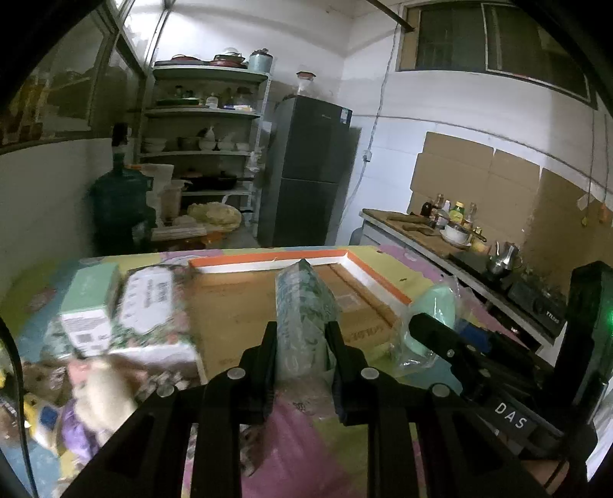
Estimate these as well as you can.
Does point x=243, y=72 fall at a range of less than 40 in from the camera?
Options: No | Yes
No
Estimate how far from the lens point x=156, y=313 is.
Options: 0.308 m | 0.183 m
0.183 m
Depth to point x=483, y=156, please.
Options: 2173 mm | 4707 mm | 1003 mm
1003 mm
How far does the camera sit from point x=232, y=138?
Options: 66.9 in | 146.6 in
66.9 in
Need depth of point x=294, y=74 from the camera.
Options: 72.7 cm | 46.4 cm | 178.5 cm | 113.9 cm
178.5 cm
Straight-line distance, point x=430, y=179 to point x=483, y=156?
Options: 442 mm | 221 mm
442 mm
